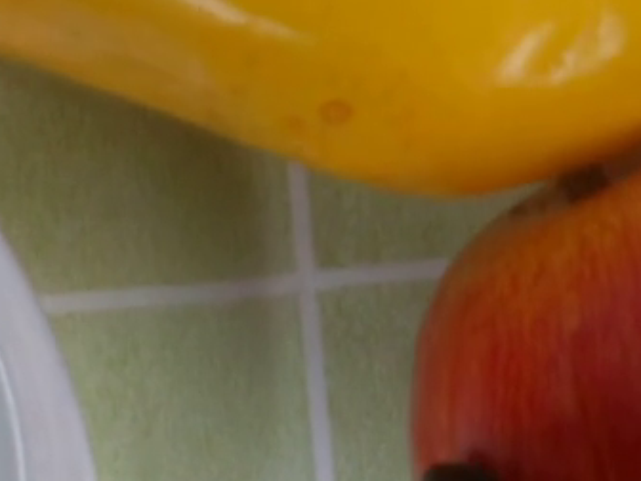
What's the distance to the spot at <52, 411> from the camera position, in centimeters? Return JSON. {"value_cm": 15.4}
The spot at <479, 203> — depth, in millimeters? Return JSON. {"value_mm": 160}
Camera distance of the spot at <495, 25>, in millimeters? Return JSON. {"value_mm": 103}
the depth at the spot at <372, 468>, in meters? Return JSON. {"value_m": 0.170}
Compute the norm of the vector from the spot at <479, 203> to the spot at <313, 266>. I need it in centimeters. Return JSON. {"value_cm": 2.5}
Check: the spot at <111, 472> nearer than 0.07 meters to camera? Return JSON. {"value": false}
